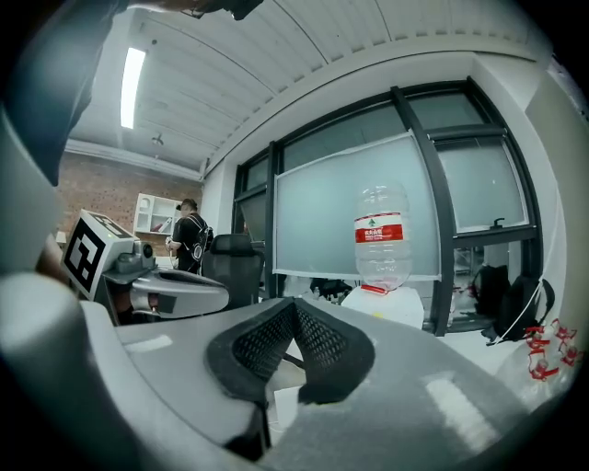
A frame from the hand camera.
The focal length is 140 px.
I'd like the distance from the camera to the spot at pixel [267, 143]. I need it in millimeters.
Roughly 1839 millimeters.

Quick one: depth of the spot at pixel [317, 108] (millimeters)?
Roughly 1234 millimeters.

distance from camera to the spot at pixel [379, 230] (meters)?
Roughly 0.451 meters.

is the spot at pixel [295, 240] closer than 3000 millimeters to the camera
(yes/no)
Yes.

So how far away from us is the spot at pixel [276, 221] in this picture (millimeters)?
Roughly 1693 millimeters.

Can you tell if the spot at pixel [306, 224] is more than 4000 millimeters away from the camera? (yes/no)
No.

